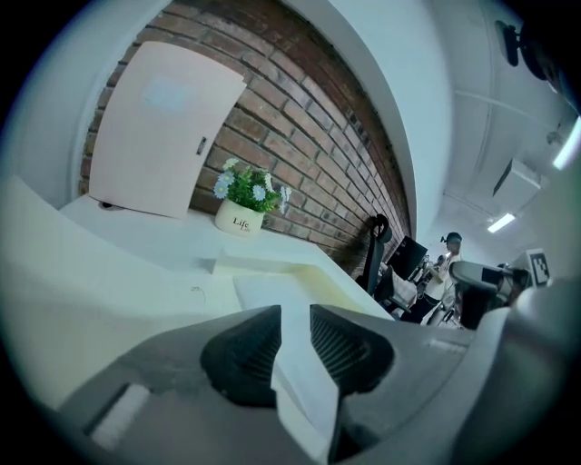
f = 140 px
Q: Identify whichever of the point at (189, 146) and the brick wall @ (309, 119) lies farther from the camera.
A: brick wall @ (309, 119)
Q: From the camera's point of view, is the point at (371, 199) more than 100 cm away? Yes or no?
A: No
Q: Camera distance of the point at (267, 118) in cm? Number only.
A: 30.4
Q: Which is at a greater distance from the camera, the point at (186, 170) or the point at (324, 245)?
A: point at (324, 245)
